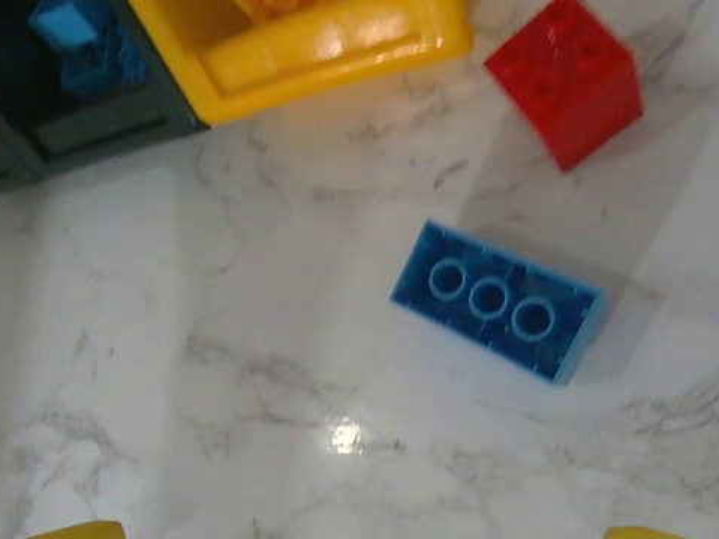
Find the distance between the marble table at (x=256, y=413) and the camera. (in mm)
260 millimetres

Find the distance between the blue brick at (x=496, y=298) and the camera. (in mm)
194 millimetres

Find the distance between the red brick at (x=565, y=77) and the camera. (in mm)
168 millimetres

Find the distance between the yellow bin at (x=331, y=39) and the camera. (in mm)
211 millimetres

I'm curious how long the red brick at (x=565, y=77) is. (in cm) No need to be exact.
5 centimetres

